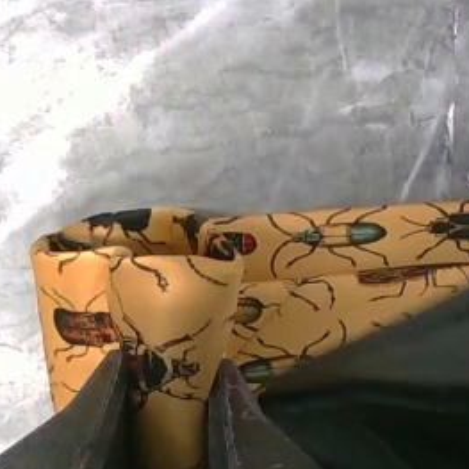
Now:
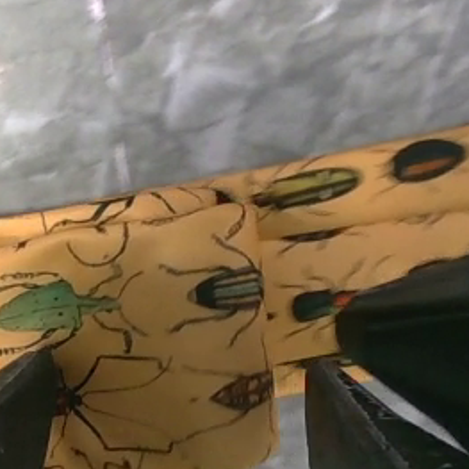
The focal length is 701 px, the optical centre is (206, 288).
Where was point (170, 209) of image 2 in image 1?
moved
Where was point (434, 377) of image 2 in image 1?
moved
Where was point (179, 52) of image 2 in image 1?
out of view
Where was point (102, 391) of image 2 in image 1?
moved
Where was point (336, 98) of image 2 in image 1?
out of view
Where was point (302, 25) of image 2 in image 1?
out of view
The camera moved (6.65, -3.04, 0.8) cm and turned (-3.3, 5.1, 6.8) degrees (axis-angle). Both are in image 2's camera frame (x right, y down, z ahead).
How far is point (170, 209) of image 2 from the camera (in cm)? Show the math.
In image 1: it moved, so can't triangulate
Estimated depth ≈ 14.5 cm
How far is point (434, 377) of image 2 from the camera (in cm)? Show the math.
In image 1: it moved, so can't triangulate
Estimated depth ≈ 13.2 cm
